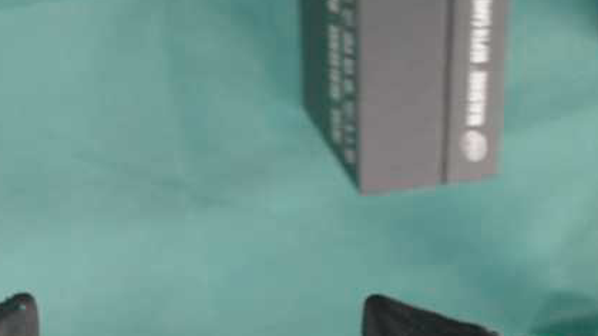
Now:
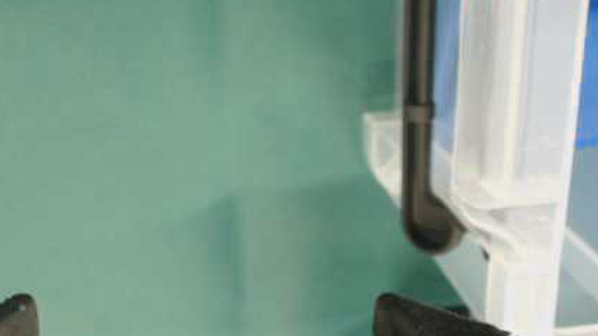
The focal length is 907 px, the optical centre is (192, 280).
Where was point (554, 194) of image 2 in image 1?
out of view
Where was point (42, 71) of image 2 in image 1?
out of view
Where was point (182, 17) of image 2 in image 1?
out of view
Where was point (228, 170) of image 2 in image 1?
out of view
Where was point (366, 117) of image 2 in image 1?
out of view
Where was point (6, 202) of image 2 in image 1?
out of view
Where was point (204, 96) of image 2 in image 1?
out of view
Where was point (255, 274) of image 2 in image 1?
out of view
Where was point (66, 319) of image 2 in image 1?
out of view
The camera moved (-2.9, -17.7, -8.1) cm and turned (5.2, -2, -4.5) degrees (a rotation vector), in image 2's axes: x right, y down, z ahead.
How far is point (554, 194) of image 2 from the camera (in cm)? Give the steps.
Same point in image 1: out of view, so can't triangulate
Depth by eye ≈ 22.6 cm
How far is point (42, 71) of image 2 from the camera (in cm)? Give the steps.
Same point in image 1: out of view, so can't triangulate
Depth by eye ≈ 35.7 cm
